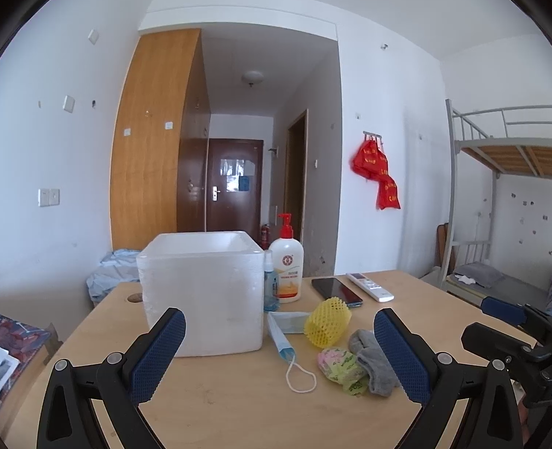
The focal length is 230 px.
- Give the 3D distance separating point (268, 55) and point (338, 273).
A. 12.75 m
B. 4.15 m
C. 2.36 m
D. 7.27 m
- C. 2.36 m
- How far does point (234, 83) lie from the point of view of this shot?
A. 2.66 m
B. 4.32 m
- A. 2.66 m
- depth from camera for point (169, 179)
A. 2.44 m
B. 1.54 m
- B. 1.54 m
